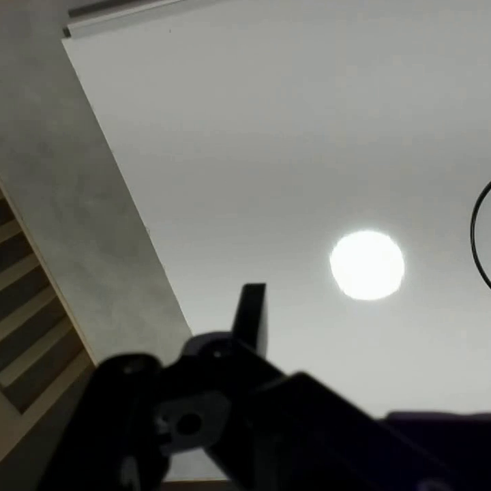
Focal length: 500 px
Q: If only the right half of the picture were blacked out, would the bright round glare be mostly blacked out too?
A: yes
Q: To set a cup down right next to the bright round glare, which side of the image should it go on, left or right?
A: right
